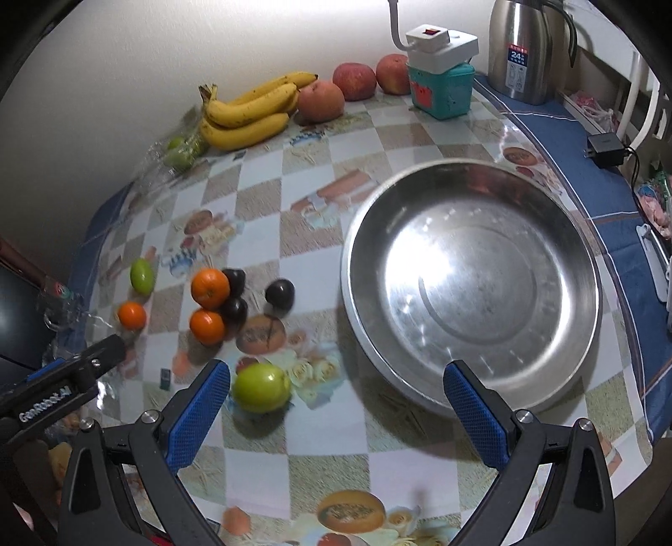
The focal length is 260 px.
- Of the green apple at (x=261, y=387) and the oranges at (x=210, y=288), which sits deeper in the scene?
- The oranges.
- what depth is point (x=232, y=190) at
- 12.3 in.
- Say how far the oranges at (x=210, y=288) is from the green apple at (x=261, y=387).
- 3.8 in.
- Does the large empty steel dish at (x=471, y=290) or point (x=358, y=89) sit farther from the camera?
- Point (x=358, y=89).
